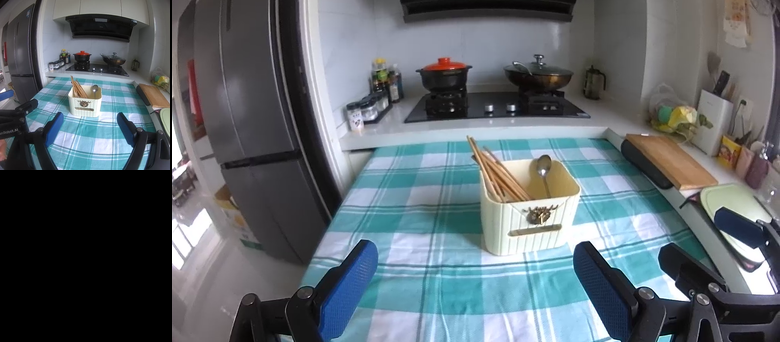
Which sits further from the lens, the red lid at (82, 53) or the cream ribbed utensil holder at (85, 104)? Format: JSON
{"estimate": "red lid"}
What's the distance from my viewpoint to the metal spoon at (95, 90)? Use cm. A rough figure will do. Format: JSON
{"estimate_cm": 46}
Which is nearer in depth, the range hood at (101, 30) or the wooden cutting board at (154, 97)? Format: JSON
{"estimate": "wooden cutting board"}
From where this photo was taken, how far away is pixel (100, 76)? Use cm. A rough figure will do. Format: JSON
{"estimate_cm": 80}
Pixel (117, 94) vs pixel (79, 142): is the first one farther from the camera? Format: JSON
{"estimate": true}
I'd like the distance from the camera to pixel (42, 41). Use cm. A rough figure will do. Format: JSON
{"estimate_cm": 75}
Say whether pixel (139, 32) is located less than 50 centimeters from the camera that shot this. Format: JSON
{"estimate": false}
